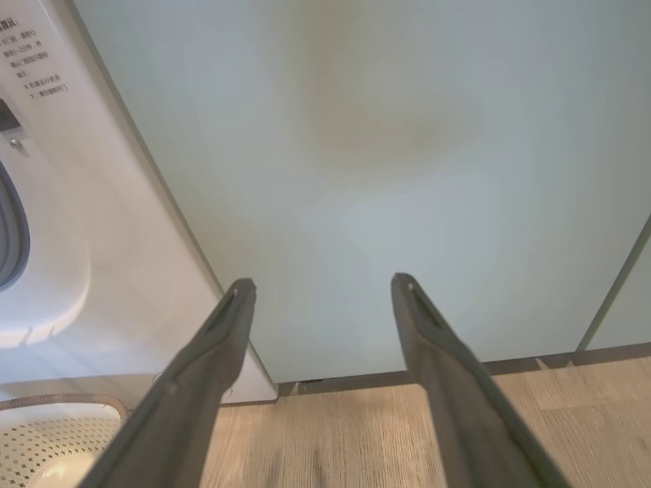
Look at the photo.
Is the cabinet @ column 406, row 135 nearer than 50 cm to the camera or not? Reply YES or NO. YES
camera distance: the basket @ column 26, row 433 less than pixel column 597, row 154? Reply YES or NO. NO
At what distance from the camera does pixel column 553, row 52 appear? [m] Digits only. 0.204
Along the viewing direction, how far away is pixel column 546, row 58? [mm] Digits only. 206
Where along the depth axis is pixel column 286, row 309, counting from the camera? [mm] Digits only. 355
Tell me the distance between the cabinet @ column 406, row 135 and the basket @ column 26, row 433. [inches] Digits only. 25.9
